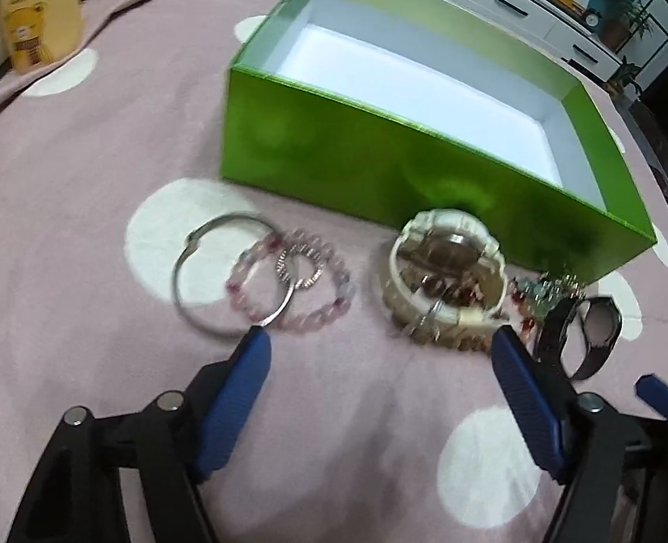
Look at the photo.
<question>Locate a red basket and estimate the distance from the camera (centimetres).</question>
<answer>no red basket in view</answer>
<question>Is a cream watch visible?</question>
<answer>yep</answer>
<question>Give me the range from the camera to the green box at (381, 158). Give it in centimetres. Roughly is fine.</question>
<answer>15 cm</answer>
